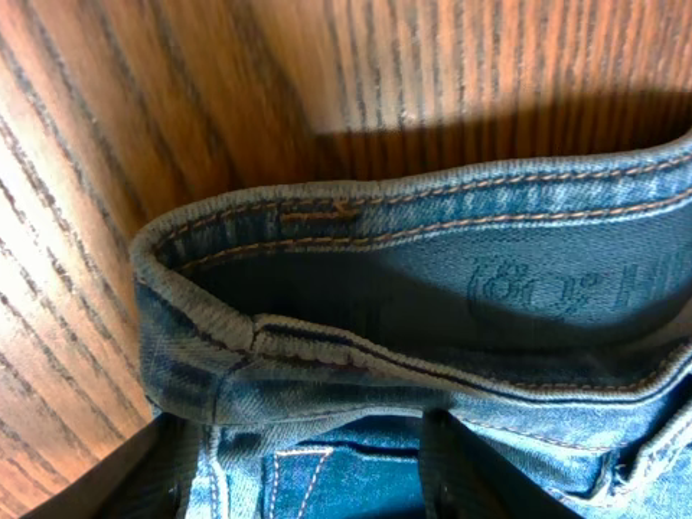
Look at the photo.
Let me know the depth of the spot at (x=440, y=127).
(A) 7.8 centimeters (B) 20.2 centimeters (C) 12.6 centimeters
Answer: A
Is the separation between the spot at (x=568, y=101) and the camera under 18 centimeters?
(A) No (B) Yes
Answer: B
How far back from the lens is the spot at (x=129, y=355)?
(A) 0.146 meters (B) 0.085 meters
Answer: B
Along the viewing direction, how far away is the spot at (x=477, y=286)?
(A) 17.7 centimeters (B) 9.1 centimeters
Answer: B
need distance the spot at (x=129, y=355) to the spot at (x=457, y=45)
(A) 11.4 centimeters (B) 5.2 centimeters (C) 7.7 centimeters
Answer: C
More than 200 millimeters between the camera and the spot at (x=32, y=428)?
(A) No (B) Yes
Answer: A
